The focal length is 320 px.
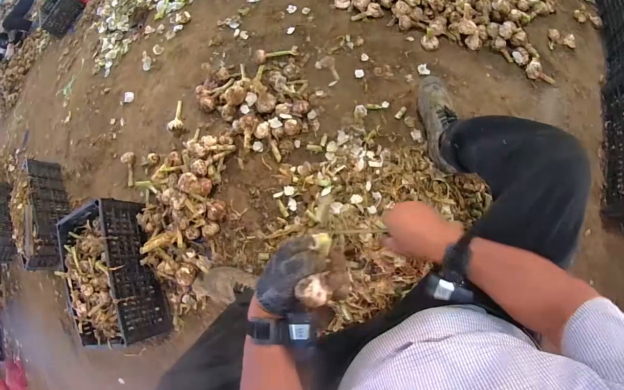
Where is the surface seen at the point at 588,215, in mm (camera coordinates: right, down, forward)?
(728, 43, 589)

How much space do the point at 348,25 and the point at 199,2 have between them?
0.588 meters

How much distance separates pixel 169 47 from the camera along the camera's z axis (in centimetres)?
99.9

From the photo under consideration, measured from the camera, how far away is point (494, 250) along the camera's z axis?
349mm

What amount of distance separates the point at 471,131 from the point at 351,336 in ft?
1.502

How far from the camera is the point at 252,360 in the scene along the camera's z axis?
1.208 ft

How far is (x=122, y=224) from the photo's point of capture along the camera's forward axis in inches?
31.87

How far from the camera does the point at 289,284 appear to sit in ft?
1.214

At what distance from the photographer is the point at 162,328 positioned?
0.840 meters

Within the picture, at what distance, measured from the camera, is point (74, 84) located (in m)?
1.120

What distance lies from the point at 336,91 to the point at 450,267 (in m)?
0.627

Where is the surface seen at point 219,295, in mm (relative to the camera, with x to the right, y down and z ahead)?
(-246, 260, 772)

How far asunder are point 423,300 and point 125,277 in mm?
798

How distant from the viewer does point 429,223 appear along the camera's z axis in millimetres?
422

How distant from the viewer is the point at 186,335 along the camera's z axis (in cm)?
85.7

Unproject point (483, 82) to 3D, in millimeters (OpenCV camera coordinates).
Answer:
(468, -320, 739)
